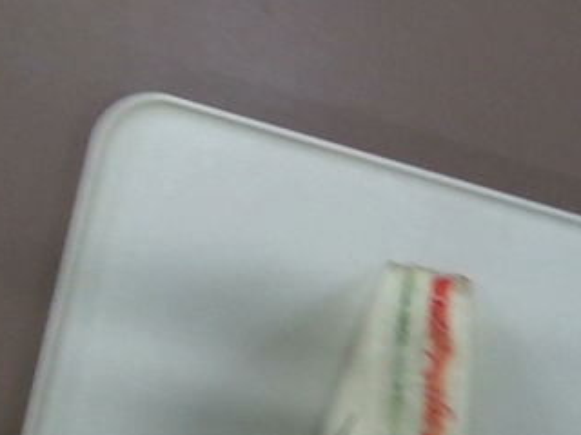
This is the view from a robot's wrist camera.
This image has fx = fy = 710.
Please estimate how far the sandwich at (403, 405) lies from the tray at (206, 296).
126 mm
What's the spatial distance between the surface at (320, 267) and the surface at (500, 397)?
130 mm
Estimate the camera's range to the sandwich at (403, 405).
327 mm
